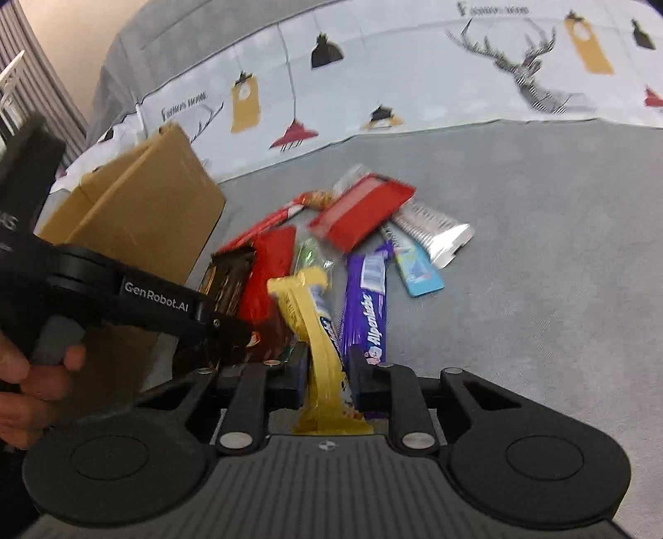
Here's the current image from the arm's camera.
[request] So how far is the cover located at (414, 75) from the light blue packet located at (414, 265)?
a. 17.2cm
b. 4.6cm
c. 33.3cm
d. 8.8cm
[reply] c
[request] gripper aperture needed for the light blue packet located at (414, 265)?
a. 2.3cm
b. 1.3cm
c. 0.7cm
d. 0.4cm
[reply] a
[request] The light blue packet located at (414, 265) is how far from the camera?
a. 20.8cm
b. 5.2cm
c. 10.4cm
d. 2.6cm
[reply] a
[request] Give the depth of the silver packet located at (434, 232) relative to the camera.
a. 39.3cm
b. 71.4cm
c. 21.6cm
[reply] c
